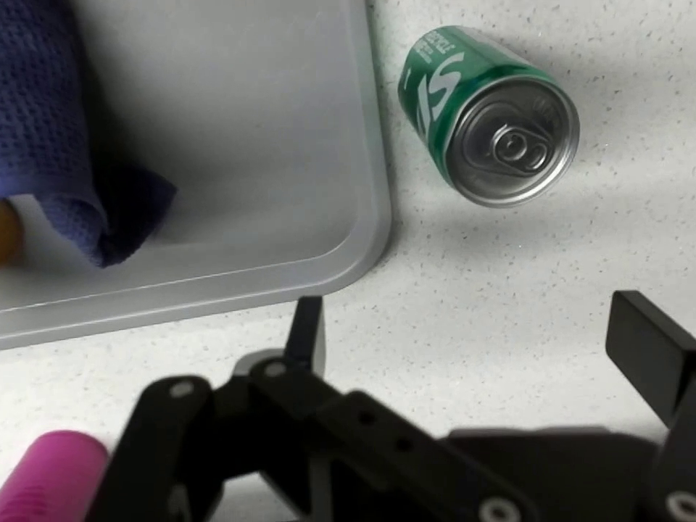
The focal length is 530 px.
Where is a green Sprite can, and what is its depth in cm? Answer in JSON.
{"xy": [493, 114], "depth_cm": 19.8}
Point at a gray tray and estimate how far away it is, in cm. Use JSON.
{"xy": [238, 78], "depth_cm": 28.0}
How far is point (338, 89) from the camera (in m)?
0.287
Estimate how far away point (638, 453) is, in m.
0.089
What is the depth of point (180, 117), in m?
0.287
